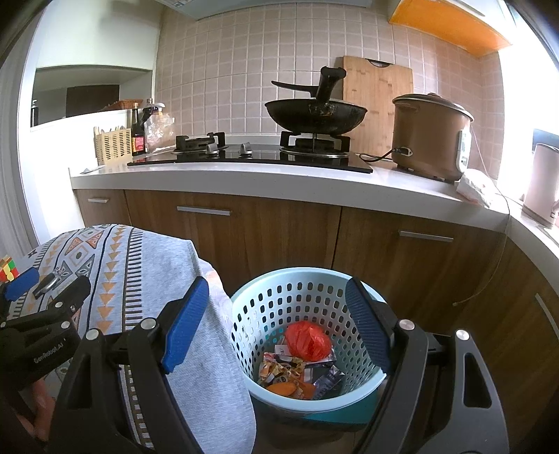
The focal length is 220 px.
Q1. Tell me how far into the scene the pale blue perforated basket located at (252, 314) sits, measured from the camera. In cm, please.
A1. 37.0 centimeters

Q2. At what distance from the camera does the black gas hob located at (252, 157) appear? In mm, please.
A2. 498 millimeters

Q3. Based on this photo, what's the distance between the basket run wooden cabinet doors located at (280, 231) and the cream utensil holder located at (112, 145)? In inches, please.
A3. 33.2 inches

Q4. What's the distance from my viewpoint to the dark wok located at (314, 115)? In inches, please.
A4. 18.8 inches

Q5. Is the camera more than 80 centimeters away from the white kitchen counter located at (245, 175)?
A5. no

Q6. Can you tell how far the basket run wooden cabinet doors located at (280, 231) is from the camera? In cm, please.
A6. 45.4 centimeters

